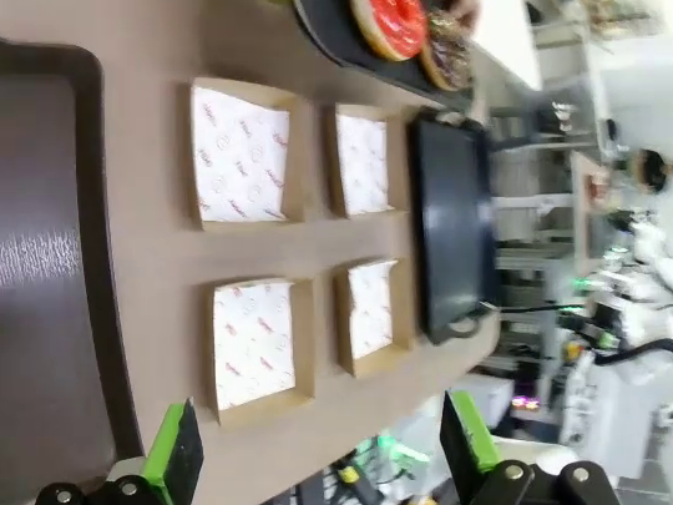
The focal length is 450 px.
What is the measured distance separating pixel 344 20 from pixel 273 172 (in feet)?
0.600

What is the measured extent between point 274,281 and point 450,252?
40.3 centimetres

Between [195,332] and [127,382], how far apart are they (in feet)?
0.306

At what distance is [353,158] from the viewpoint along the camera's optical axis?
587 mm

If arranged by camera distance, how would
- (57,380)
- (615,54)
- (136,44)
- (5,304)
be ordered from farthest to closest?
1. (615,54)
2. (136,44)
3. (57,380)
4. (5,304)

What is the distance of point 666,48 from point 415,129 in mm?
3902

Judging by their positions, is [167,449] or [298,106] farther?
[298,106]

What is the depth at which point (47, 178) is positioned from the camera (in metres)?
0.305

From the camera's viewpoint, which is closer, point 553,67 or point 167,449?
point 167,449

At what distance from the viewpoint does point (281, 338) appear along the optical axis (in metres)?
0.500

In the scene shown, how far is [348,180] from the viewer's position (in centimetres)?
57.7

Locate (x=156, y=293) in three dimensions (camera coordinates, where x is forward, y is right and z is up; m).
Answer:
(0.386, -0.163, -0.037)

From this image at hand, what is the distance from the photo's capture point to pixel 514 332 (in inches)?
92.28

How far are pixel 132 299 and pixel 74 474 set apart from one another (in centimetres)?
17.0

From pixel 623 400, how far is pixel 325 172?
8.251 feet

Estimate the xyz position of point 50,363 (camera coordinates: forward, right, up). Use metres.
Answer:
(0.307, -0.232, -0.090)

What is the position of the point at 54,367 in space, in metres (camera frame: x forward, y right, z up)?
(0.309, -0.229, -0.093)

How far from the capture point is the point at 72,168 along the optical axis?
32.1 centimetres

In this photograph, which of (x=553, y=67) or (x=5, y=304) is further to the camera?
(x=553, y=67)

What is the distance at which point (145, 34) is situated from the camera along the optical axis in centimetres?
36.4

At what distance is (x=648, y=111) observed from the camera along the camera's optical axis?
330.3 cm

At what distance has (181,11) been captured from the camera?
391mm

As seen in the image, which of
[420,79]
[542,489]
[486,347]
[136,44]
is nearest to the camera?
[542,489]
